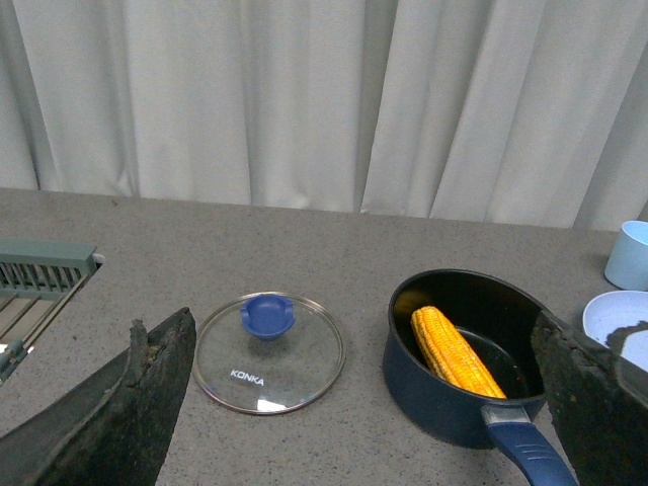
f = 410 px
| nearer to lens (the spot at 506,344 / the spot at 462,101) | spot at 506,344 |
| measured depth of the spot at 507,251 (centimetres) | 65.5 |
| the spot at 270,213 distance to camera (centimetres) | 70.3 |
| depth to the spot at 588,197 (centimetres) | 71.5 |
